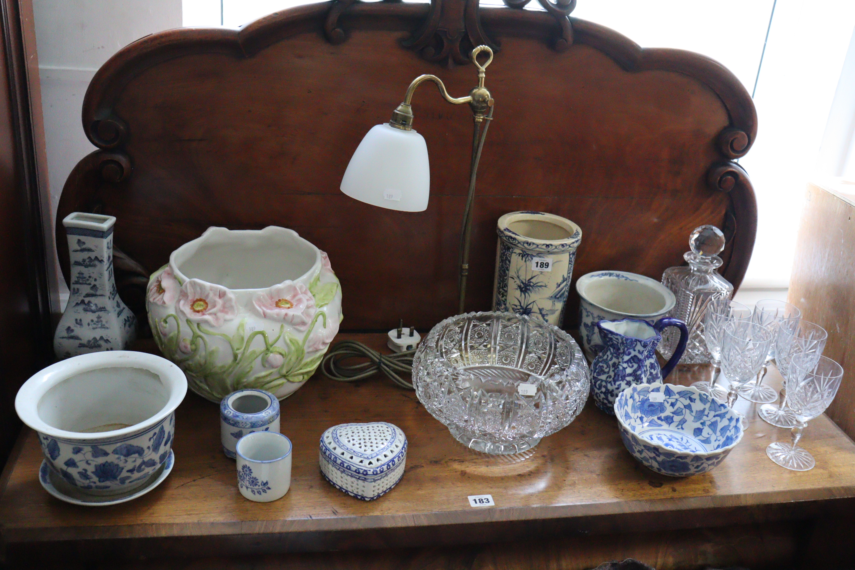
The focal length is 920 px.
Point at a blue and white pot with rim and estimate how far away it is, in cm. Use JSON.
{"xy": [103, 417], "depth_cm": 131.5}
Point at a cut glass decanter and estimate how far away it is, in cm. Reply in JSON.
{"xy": [696, 292], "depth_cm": 164.8}
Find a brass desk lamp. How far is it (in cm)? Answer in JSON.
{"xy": [413, 161], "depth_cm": 130.9}
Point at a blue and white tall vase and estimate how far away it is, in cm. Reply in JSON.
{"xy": [93, 290], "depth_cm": 141.9}
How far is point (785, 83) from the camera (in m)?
2.01
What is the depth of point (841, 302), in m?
1.59
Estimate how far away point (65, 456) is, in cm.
117.0
